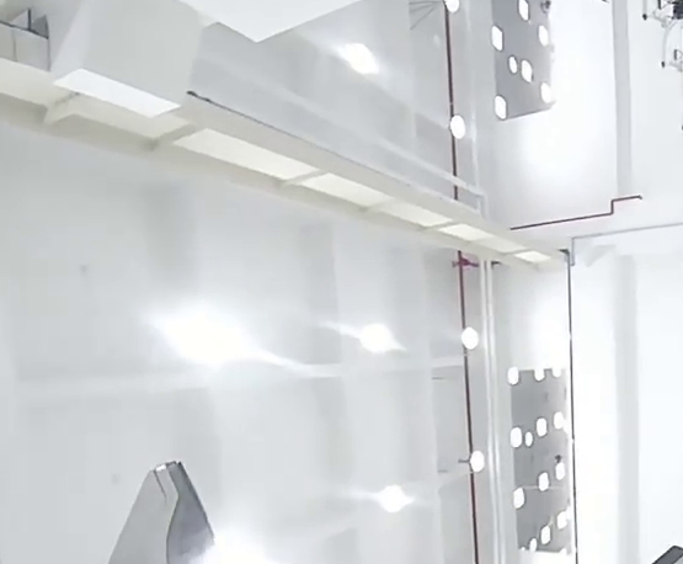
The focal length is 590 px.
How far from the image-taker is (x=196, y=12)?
355.3cm

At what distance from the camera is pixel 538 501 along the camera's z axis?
18.332ft

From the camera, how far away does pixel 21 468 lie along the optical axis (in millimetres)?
3167

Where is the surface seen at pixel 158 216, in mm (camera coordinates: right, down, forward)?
(-1077, -331, 3969)

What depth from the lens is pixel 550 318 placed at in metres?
5.731

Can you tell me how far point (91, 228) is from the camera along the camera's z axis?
3.702m

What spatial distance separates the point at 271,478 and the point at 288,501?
8.11 inches

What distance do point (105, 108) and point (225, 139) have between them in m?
0.619

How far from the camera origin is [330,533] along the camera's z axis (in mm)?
4155

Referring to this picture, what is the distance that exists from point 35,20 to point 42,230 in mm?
1036

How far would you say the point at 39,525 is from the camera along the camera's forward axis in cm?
313.9

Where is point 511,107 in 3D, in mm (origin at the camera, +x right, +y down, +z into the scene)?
(1615, -1633, 5966)

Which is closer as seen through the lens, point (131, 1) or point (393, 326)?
point (131, 1)

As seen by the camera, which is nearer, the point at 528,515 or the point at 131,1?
the point at 131,1

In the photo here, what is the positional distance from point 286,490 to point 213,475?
53.0 cm

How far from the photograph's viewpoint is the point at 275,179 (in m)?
4.441

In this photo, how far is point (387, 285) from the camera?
5.104 metres

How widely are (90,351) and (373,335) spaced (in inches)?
81.67

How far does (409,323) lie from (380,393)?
2.308ft

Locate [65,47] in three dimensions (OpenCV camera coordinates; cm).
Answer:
(-126.8, -105.4, 329.0)
